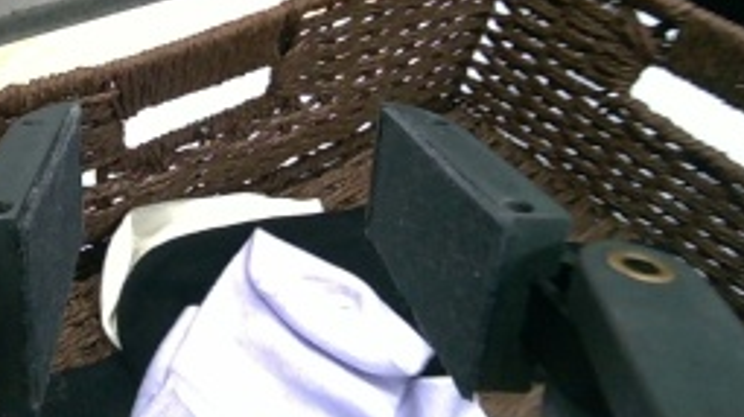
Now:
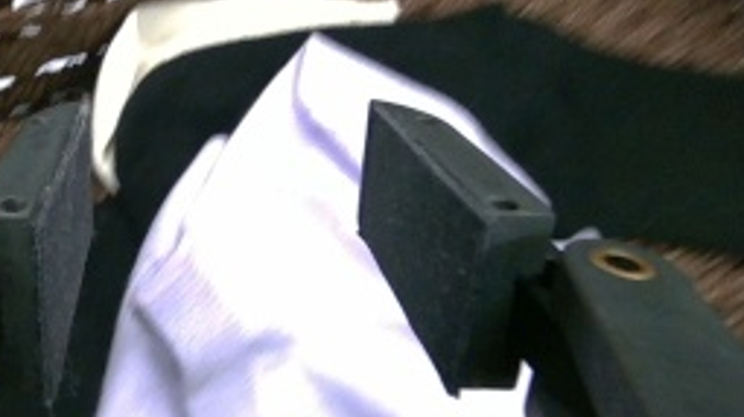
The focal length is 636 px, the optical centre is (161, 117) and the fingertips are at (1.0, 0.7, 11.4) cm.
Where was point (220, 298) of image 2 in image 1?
out of view
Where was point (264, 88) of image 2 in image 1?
[227, 263]
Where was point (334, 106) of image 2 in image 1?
[276, 275]
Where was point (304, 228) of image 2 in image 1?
[259, 370]
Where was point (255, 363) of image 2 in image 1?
out of view
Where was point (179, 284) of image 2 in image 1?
[167, 409]
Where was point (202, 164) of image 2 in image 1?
[182, 323]
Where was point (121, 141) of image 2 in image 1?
[121, 310]
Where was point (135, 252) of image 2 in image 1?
[135, 392]
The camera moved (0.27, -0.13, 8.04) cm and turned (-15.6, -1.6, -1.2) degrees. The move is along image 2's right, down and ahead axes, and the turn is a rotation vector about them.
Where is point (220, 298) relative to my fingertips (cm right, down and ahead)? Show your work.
Match in image 1: out of view, so can't triangulate
Depth ≈ 14.9 cm
Right of the camera = (x − centre x) × depth / focal length = (220 − 161) × 14.9 / 636 = 1.4 cm
Down from the camera = (y − centre y) × depth / focal length = (298 − 117) × 14.9 / 636 = 4.2 cm
From the fingertips = (right, down, depth) − fingertips = (1.4, 4.2, 14.9) − (1.0, 0.7, 11.4) = (0.4, 3.5, 3.5) cm
Between the fingers? no
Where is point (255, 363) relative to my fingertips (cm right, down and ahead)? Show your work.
Match in image 1: out of view, so can't triangulate
Depth ≈ 15.1 cm
Right of the camera = (x − centre x) × depth / focal length = (255 − 161) × 15.1 / 636 = 2.2 cm
Down from the camera = (y − centre y) × depth / focal length = (363 − 117) × 15.1 / 636 = 5.8 cm
From the fingertips = (right, down, depth) − fingertips = (2.2, 5.8, 15.1) − (1.0, 0.7, 11.4) = (1.2, 5.1, 3.7) cm
Between the fingers? no
